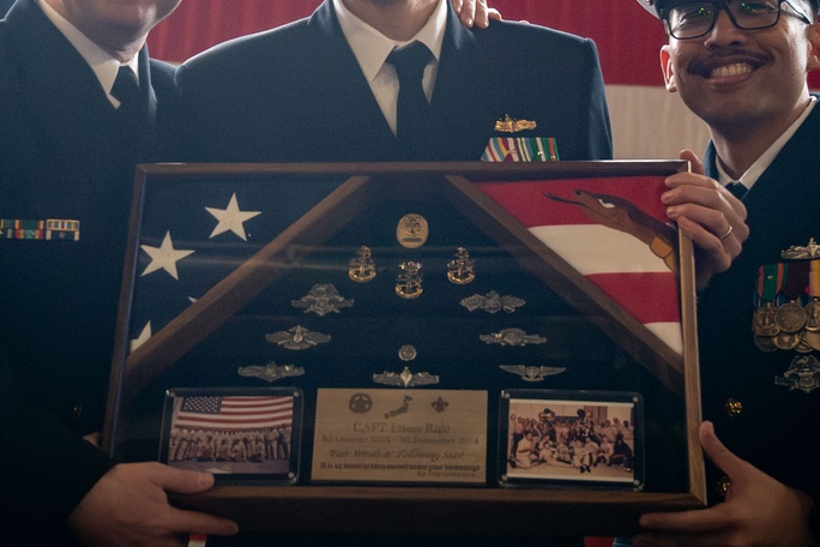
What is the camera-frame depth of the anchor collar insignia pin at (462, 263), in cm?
156.3
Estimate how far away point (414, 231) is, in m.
1.592
